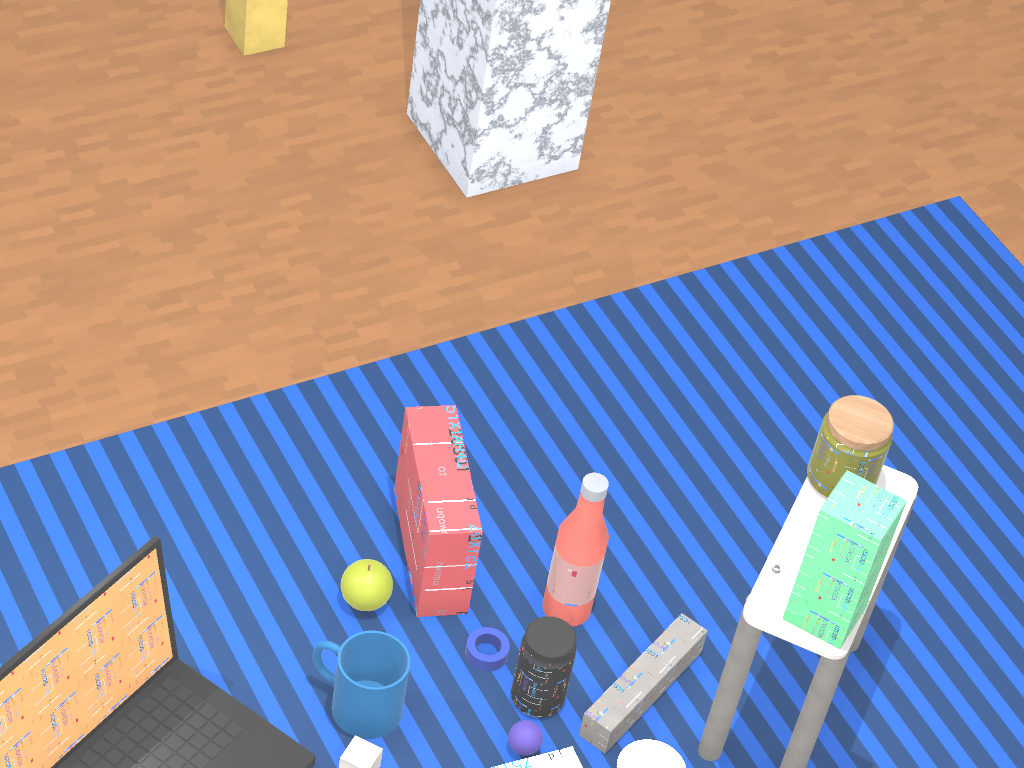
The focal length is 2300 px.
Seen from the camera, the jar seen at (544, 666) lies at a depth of 2.6 metres.
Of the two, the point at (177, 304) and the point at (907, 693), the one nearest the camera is the point at (907, 693).
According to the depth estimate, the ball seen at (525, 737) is 2.6 metres from the camera.
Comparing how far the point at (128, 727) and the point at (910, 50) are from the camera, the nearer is the point at (128, 727).
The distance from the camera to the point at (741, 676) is 2.6 metres.
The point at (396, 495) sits 2.9 metres from the camera.
